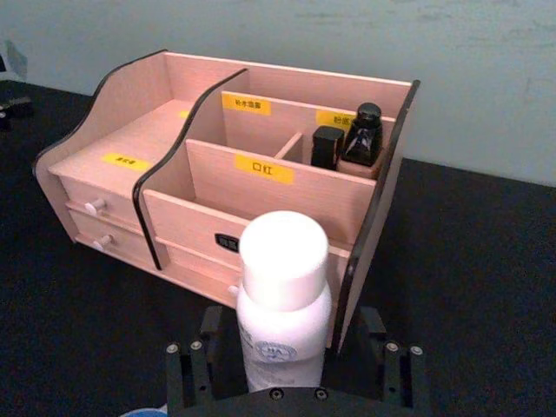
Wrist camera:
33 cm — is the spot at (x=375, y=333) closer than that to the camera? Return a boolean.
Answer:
true
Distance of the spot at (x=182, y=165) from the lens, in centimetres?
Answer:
28.9 cm
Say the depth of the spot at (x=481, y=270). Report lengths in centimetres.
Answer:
30.5 cm
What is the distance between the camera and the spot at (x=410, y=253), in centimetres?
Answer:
32.3 cm
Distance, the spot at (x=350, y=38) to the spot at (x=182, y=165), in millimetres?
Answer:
261 mm
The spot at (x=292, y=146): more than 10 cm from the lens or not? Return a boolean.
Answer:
true
